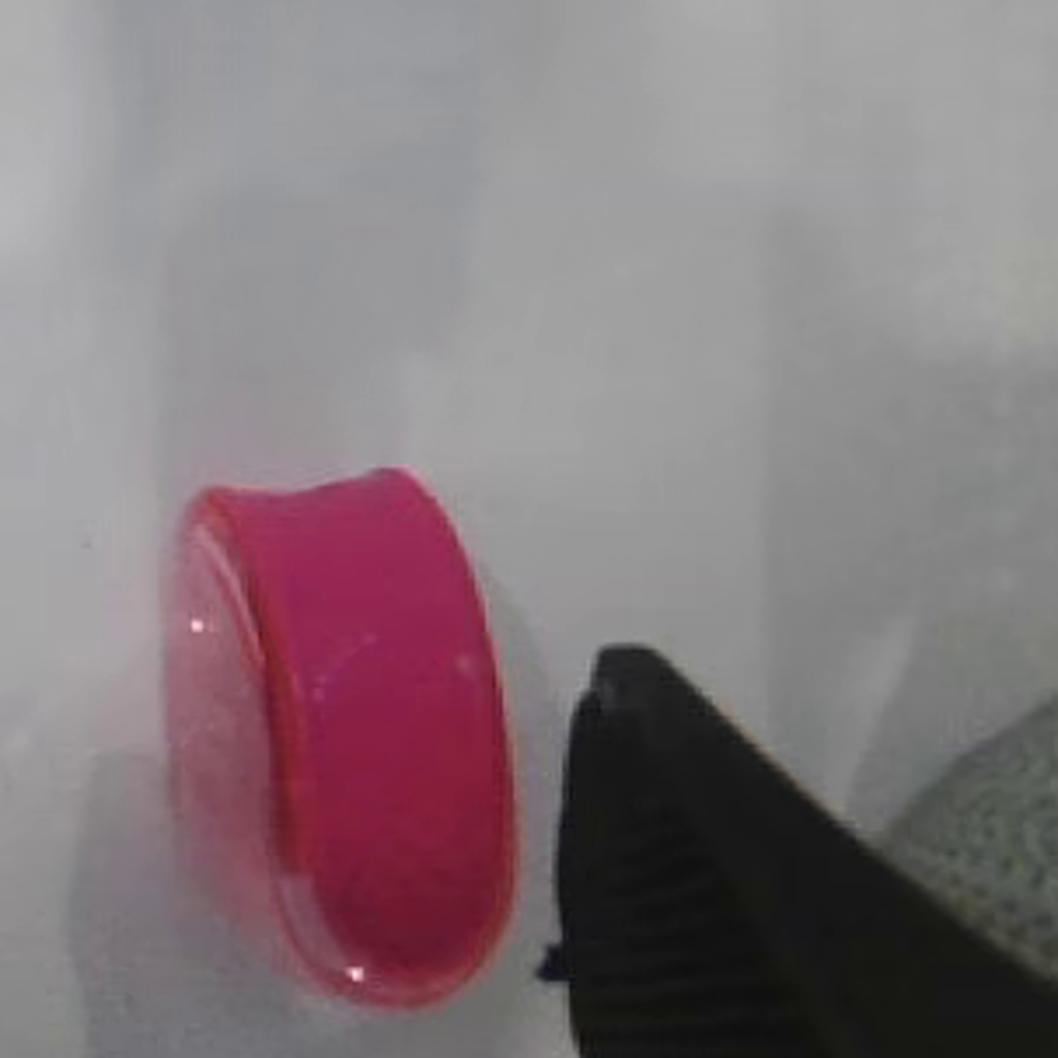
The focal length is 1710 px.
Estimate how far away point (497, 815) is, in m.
0.125
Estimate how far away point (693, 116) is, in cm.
16.9
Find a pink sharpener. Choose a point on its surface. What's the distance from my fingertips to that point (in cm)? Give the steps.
Where the fingertips would meet: pixel (259, 701), depth ≈ 12.1 cm
Pink sharpener: pixel (333, 689), depth ≈ 12.4 cm
Ahead = object depth − fingertip depth = 12.4 − 12.1 = 0.3 cm
Right of the fingertips ≈ 0.5 cm
Down from the fingertips ≈ 0.0 cm
Distance = √(ahead² + right² + down²) = √(0.3² + 0.5² + 0.0²) = 0.6 cm
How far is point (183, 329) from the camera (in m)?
0.155
